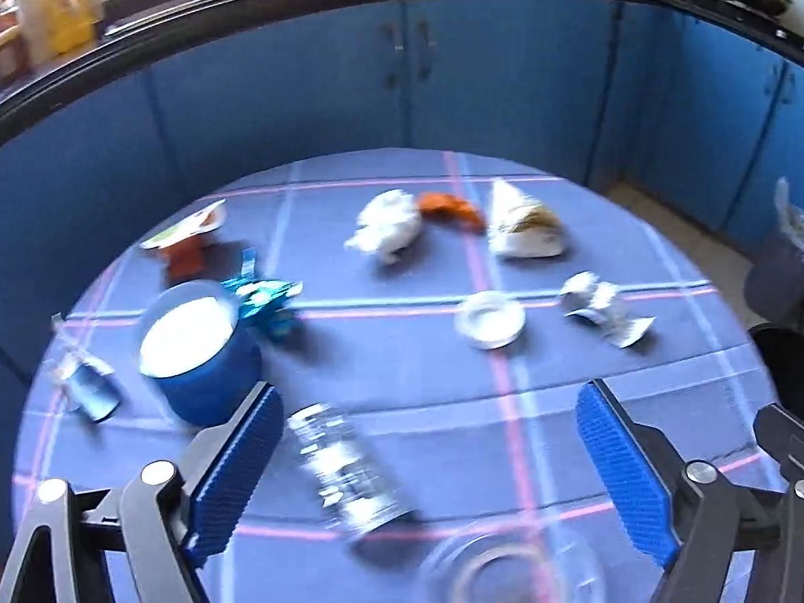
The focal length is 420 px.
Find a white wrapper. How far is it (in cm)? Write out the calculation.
Position in the image: (390, 220)
Opposite edges: (361, 211), (414, 238)
Apparent size = √((414 − 361)² + (238 − 211)²) = 59 px
Actual size ≈ 4.8 cm
Depth = focal length × actual size / apparent size = 420 × 4.8 / 59 = 34.2 cm
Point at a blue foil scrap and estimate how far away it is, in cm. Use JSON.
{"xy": [262, 300], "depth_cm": 25.4}
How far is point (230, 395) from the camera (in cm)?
21.8
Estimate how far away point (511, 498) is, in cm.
19.8
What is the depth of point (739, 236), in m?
1.212
